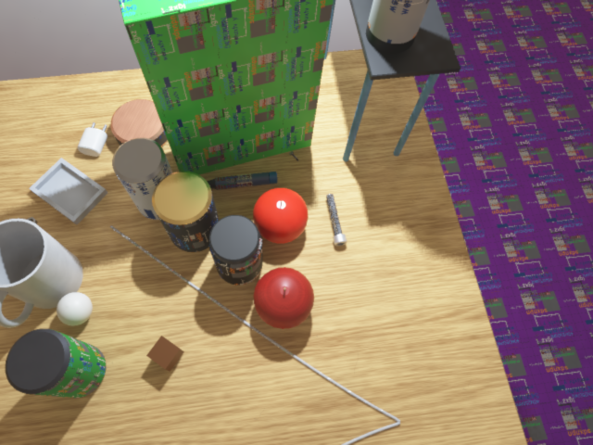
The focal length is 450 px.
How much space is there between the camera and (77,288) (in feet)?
1.988

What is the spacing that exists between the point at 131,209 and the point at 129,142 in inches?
5.15

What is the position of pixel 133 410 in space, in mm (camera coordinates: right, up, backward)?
(-203, -234, -556)

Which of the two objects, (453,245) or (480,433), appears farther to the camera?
(453,245)

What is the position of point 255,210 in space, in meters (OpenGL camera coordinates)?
(-0.057, 0.016, -0.614)

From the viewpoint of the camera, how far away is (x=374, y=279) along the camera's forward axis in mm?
640

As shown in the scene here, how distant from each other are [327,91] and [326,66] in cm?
5.4

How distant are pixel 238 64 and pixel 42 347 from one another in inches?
14.56

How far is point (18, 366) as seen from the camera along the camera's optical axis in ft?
1.490

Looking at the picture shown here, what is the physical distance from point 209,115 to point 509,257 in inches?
53.99

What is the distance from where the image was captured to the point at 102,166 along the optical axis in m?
0.686

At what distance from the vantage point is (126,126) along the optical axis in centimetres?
67.5

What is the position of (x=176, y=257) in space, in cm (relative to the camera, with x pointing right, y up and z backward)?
(-17.1, -4.9, -63.6)

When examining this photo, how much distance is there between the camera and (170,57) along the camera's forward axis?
0.463 m

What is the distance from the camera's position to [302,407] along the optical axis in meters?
0.569

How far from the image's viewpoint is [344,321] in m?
0.614

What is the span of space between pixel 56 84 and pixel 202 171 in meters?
0.307

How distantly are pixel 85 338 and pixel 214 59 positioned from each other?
393 millimetres

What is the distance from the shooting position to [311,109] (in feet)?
2.070
